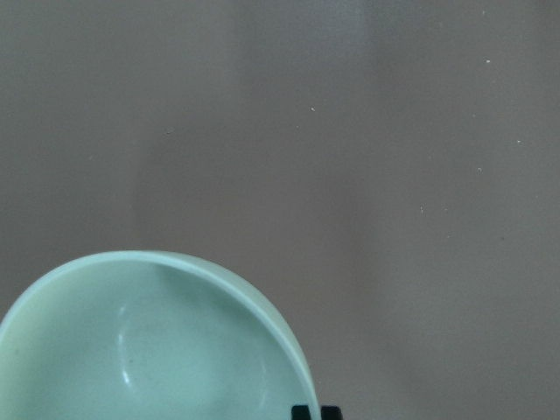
Q: does the spot at pixel (490,229) sit further than 30 inches away from the lens
Reply YES or NO.
A: NO
Q: distance between the spot at pixel (404,84) and the spot at pixel (333,372) in inches? No need to be exact. Use a full sentence.
A: The Euclidean distance from the spot at pixel (404,84) to the spot at pixel (333,372) measures 9 inches.
Q: Work out how far the spot at pixel (486,170) is from the spot at pixel (456,338). Answer in inches. No need to be exact. Use a full sentence.
A: As the crow flies, the spot at pixel (486,170) to the spot at pixel (456,338) is 5 inches.
Q: Depth reading at the spot at pixel (215,117) in inches? No need to be exact. Use a full sentence.
A: The image puts the spot at pixel (215,117) at a depth of 13 inches.
